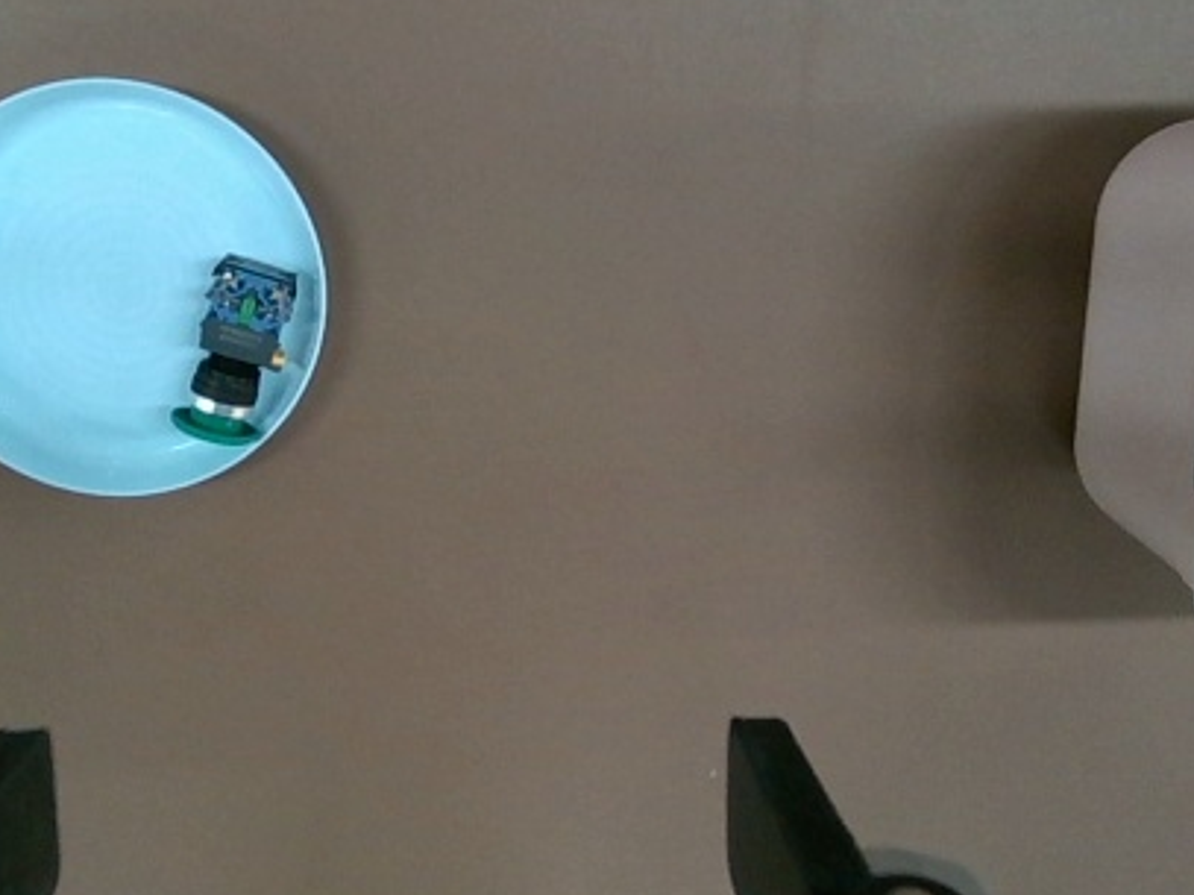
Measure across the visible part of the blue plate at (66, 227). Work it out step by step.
True size ≈ 18.3 cm
Opposite edges: (111, 80), (111, 494)
Size in the image = 494 − 80 = 414 px
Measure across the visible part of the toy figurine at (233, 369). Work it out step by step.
True size ≈ 8.3 cm
Opposite edges: (214, 442), (263, 264)
Size in the image = √((263 − 214)² + (442 − 264)²) = 185 px
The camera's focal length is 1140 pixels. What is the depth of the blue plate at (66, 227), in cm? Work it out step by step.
Distance from the camera = focal length × true size / size in the image = 1140 × 18.3 / 414 = 50.4 cm
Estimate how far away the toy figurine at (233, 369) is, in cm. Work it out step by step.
Distance from the camera = focal length × true size / size in the image = 1140 × 8.3 / 185 = 51.1 cm
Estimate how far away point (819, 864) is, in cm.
11.4
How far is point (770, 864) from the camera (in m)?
0.127
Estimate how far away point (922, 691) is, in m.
0.575
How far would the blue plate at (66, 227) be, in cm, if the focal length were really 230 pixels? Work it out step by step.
Distance from the camera = focal length × true size / size in the image = 230 × 18.3 / 414 = 10.2 cm
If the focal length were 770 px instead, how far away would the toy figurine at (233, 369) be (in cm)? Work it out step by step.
Distance from the camera = focal length × true size / size in the image = 770 × 8.3 / 185 = 34.5 cm
